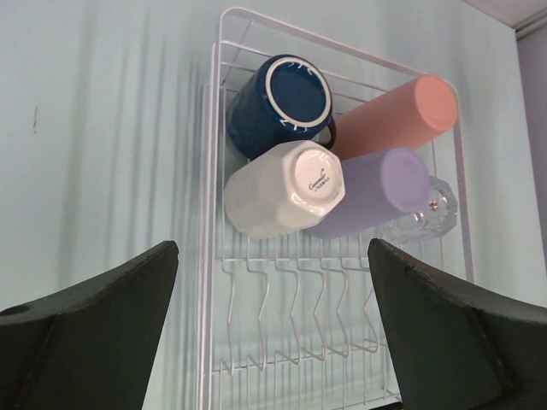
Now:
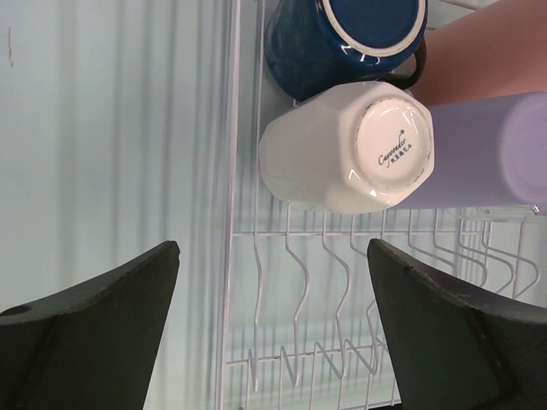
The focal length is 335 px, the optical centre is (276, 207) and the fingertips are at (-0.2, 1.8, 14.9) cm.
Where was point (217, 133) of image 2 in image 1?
[191, 184]
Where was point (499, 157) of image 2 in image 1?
[382, 184]
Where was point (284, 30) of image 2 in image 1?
[241, 111]
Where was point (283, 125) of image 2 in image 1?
[241, 175]
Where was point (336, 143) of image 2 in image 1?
[281, 176]
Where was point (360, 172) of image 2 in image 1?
[298, 194]
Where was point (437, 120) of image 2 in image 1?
[346, 167]
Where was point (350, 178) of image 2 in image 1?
[293, 198]
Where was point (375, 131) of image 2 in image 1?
[305, 169]
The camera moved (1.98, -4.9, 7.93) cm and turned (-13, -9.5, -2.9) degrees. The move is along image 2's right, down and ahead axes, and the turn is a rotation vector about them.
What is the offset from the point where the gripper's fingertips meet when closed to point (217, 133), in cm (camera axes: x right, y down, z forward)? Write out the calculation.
Same point in image 1: (191, 184)
Lens distortion: small
Corrected for the turn = (191, 184) rotated by (13, 9.5, 2.9) degrees = (249, 104)
Shift in x = 249 - 217 = 32 px
Pixels from centre = 249 - 276 = -27 px
Depth = (focal length × move right - pixels from centre × move ahead) / shift = (335 × 1.98 - (-27) × 7.93) / 32 = (663.3 - (-214.11)) / 32 = 877.41 / 32 = 27.4 cm
Right of the camera = (x - centre x) × depth / focal length = (217 - 276) × 27.4 / 335 = -4.8 cm
Down from the camera = (y - centre y) × depth / focal length = (133 - 207) × 27.4 / 335 = -6.1 cm
From the fingertips = (right, down, depth) - fingertips = (-4.8, -6.1, 27.4) - (-0.2, 1.8, 14.9) = (-4.6, -7.9, 12.5) cm
Would the fingertips close on that exact spot? no
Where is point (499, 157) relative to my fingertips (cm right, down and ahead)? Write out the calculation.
Same point in image 1: (382, 184)
Lens distortion: small
Corrected for the turn = (382, 184) rotated by (13, 9.5, 2.9) degrees = (457, 108)
Shift in y = 108 - 157 = -49 px
Pixels from centre = 108 - 207 = -99 px
Depth = (focal length × move down - pixels from centre × move ahead) / shift = (335 × (-4.9) - (-99) × 7.93) / (-49) = (-1641.5 - (-785.07)) / (-49) = -856.43 / (-49) = 17.5 cm
Right of the camera = (x - centre x) × depth / focal length = (499 - 276) × 17.5 / 335 = 11.6 cm
Down from the camera = (y - centre y) × depth / focal length = (157 - 207) × 17.5 / 335 = -2.6 cm
From the fingertips = (right, down, depth) - fingertips = (11.6, -2.6, 17.5) - (-0.2, 1.8, 14.9) = (11.8, -4.4, 2.6) cm
Would the fingertips close on that exact spot? no
